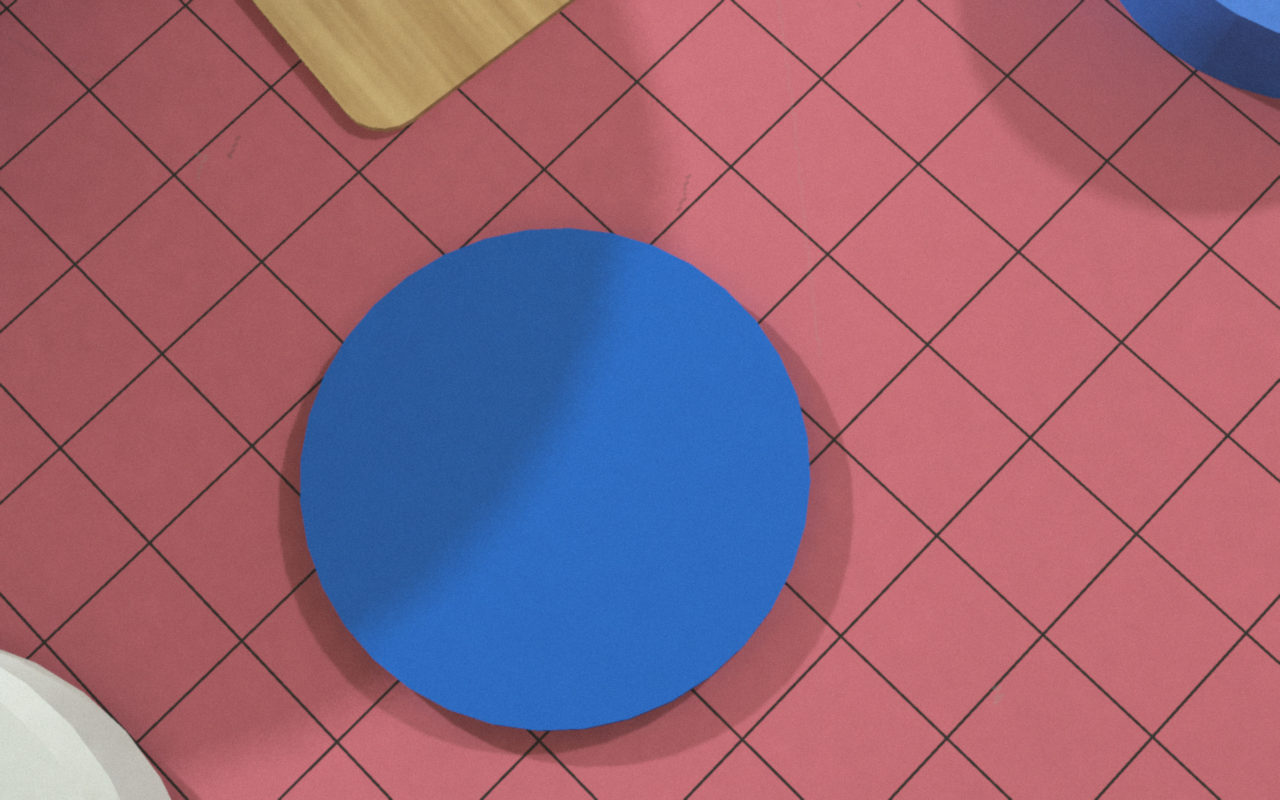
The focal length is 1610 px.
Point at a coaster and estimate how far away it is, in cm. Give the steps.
Pixel: (555, 479)
Edges: (300, 479), (809, 479)
Size in the image = 809 - 300 = 509 px
True size ≈ 9.6 cm
Depth = focal length × true size / size in the image = 1610 × 9.6 / 509 = 30.4 cm
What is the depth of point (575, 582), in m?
0.299
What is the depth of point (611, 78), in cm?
32.7
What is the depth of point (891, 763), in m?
0.294
